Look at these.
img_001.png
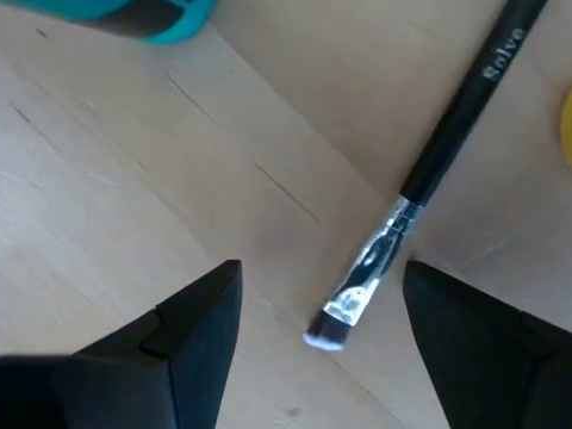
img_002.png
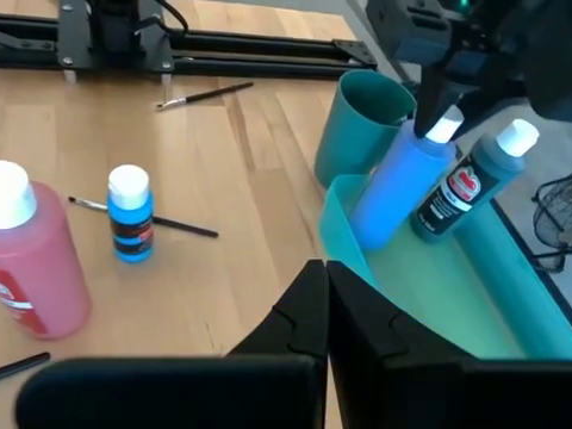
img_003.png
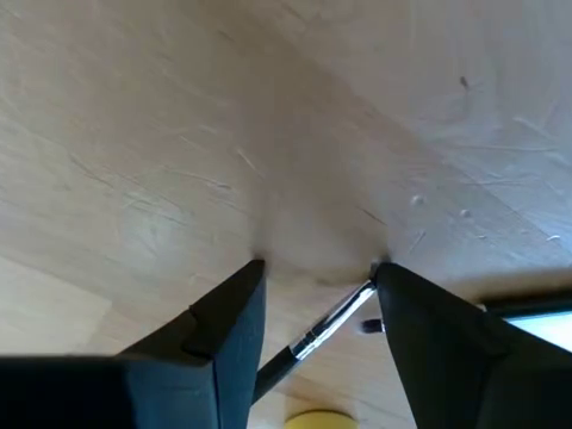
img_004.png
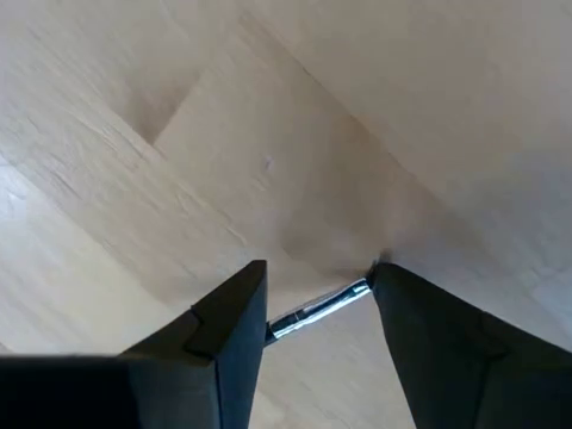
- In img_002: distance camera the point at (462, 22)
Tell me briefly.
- I'd say 22.8 centimeters.
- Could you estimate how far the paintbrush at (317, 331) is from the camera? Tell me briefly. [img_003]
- It's roughly 12.1 centimeters from the lens.
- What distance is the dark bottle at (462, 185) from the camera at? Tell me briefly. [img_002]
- About 38.3 centimeters.
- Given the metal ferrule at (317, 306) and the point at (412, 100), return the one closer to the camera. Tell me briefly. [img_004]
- The point at (412, 100) is the nearer one.
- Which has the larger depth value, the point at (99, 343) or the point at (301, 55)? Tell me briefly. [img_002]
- The point at (301, 55) is further.
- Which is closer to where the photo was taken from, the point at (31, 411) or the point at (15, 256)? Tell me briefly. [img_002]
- the point at (31, 411)
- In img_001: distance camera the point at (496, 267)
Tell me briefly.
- Approximately 10.5 centimeters.
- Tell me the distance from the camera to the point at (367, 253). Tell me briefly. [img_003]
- I'd estimate 10.1 centimeters.
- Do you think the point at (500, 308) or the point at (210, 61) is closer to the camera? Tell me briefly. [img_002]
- The point at (500, 308) is nearer the lens.
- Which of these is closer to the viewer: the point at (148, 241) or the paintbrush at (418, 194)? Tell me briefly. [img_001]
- It's the paintbrush at (418, 194).
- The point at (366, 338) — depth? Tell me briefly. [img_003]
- Its depth is about 12.4 centimeters.
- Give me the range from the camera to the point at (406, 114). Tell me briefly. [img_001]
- It's 9.7 centimeters away.
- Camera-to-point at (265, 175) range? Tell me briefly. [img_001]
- 10.8 centimeters.
